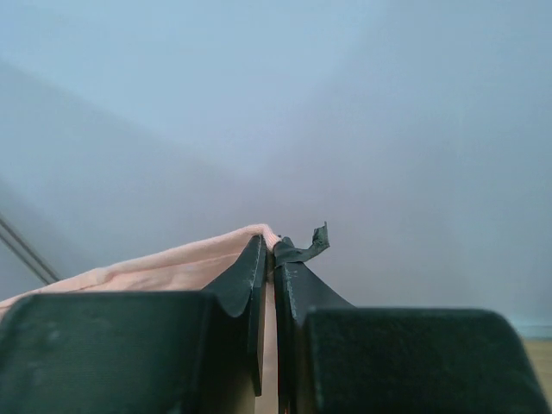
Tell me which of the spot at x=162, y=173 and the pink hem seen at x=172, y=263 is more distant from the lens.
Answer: spot at x=162, y=173
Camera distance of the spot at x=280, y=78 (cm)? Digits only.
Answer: 45.4
